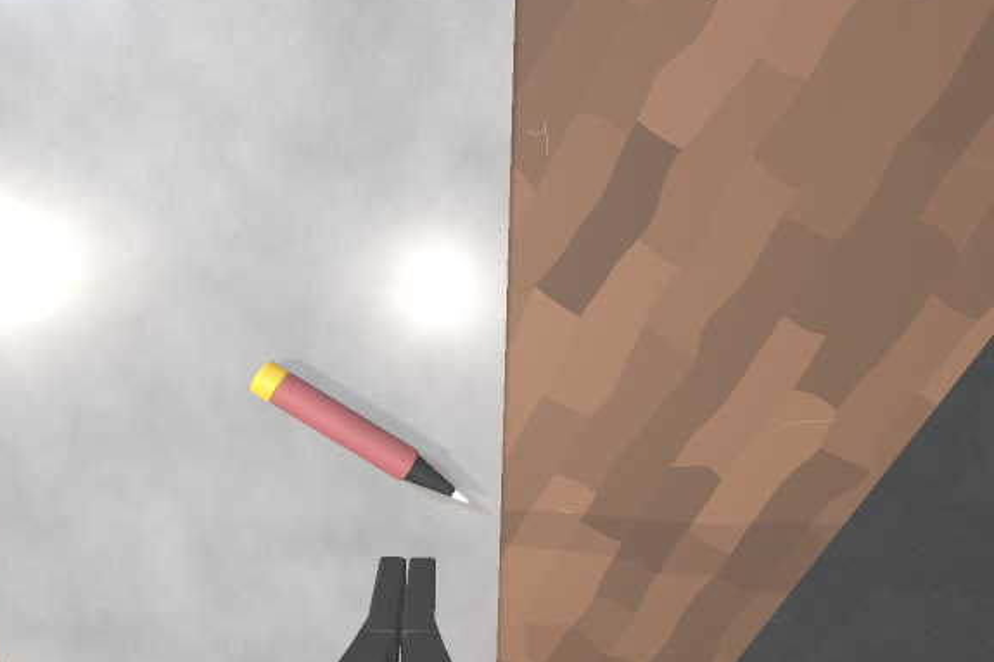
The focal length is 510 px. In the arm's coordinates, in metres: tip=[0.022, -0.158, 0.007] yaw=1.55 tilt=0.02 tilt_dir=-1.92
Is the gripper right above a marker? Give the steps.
Marker: pixel (348, 429)
Going straight down, the gripper lands at: (415, 519)
Gap right in the picture ≈ -0.023 m
Gap up in the picture ≈ 0.042 m
Picture right, in the arm's axes = (cos(yaw), sin(yaw)) = (cos(1.55), sin(1.55)) = (0.021, 1.000)
Picture up, in the arm's axes = (-sin(yaw), cos(yaw)) = (-1.000, 0.021)
Move = gap right × picture right + gap up × picture up = -0.023 × (0.021, 1.000) + 0.042 × (-1.000, 0.021) = (-0.042, -0.022) m
Goal = tip + move = (0.022, -0.158) + (-0.042, -0.022) = (-0.020, -0.180) m
Length of the move = √((-0.042)² + (-0.022)²) = 0.047 m
Lined up (within 0.02 m)? 0.047 ≥ 0.02, so no
